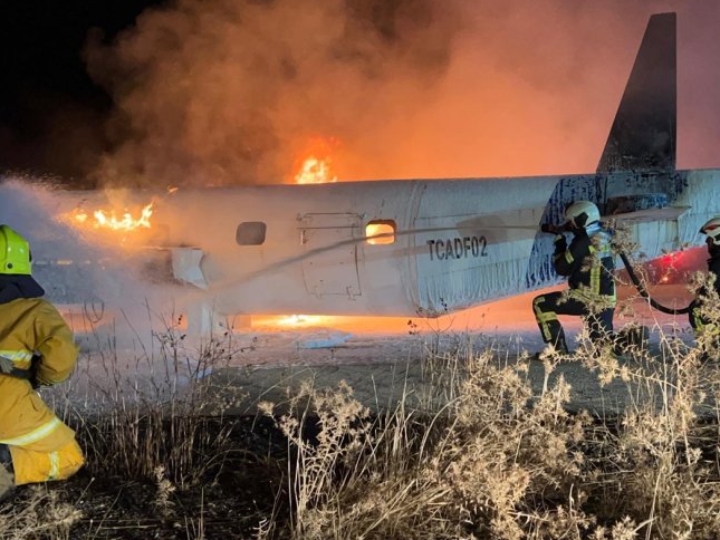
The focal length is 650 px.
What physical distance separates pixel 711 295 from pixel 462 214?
17.1ft

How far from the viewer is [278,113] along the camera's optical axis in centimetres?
2193

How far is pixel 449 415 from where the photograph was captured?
4490 millimetres

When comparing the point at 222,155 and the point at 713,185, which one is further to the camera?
the point at 222,155

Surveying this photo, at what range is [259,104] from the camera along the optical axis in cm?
2194

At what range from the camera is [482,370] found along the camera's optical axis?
4259mm

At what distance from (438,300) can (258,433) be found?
14.5 feet

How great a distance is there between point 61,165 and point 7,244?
25.2 metres

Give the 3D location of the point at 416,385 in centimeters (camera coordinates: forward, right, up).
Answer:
(678, 60, -122)

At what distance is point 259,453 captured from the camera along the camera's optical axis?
4.67 metres

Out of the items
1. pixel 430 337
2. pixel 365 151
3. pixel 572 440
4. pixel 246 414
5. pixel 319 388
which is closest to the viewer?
pixel 572 440

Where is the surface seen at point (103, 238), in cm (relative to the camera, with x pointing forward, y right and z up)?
(989, -388, 48)

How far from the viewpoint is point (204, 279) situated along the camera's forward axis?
31.7ft

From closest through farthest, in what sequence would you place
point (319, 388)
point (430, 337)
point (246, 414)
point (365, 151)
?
point (246, 414) → point (319, 388) → point (430, 337) → point (365, 151)

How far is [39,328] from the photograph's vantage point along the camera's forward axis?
13.5ft

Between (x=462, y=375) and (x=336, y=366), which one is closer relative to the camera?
(x=462, y=375)

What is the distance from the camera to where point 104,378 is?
732cm

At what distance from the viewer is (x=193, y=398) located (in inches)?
189

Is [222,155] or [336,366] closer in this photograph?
[336,366]

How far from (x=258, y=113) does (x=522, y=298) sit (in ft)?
35.9

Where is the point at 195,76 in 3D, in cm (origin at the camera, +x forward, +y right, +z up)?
(2196, -551, 651)

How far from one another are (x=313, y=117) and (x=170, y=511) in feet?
62.1

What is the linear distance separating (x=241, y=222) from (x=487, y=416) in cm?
624
